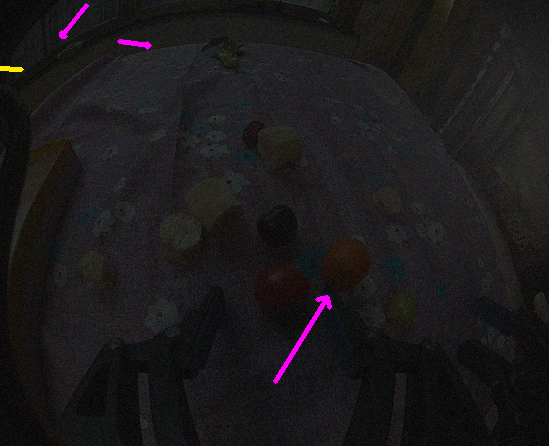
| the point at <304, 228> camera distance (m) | 0.158 |
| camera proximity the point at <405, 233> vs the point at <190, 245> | point at <190, 245> |
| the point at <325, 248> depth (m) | 0.156 |
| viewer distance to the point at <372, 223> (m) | 0.174 |
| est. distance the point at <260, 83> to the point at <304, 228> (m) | 0.264 |
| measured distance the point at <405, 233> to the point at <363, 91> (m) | 0.362 |
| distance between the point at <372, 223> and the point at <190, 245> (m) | 0.150 |
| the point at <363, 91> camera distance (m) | 0.345 |
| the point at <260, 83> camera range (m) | 0.268 |
